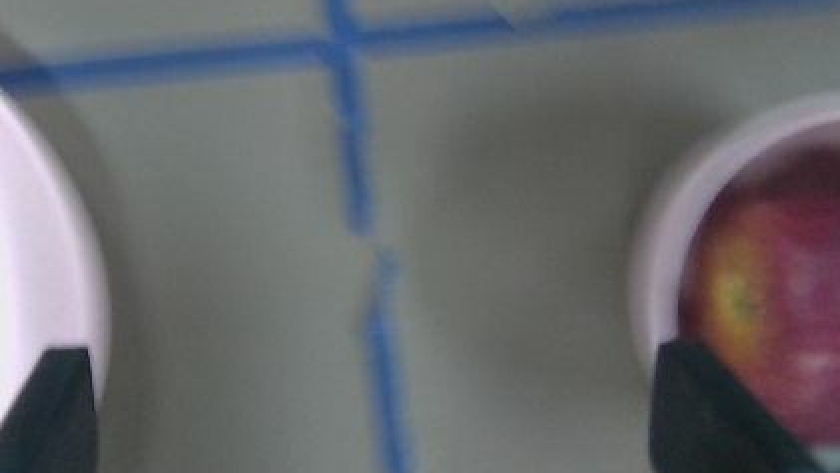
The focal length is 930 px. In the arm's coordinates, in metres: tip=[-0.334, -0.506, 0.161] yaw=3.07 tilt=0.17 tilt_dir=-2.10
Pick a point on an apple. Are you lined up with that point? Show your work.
Apple: pixel (803, 290)
Where the gripper would land: (314, 228)
Gap right in the picture ≈ 0.130 m
Gap up in the picture ≈ -0.011 m
Picture right, in the arm's axes = (cos(yaw), sin(yaw)) = (cos(3.07), sin(3.07)) = (-0.997, 0.072)
Picture up, in the arm's axes = (-sin(yaw), cos(yaw)) = (-0.072, -0.997)
Move = gap right × picture right + gap up × picture up = 0.130 × (-0.997, 0.072) + (-0.011) × (-0.072, -0.997) = (-0.129, 0.020) m
Target = tip + move = (-0.334, -0.506) + (-0.129, 0.020) = (-0.463, -0.486) m
Length of the move = √((-0.129)² + 0.020²) = 0.131 m
Lined up (within 0.02 m)? 0.131 ≥ 0.02, so no
